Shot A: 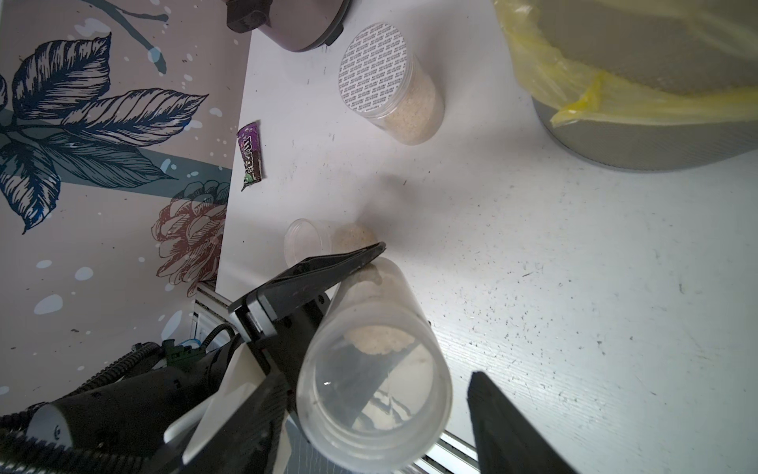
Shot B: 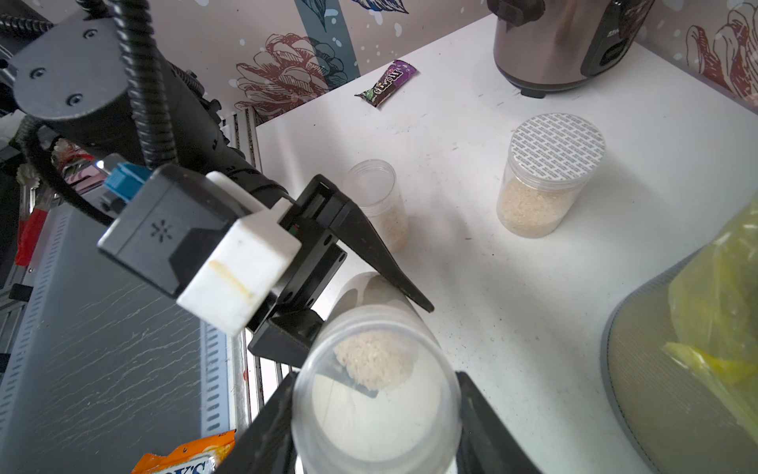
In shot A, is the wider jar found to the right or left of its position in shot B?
Left
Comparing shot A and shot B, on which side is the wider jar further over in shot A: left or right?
Left
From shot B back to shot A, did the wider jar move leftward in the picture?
Yes
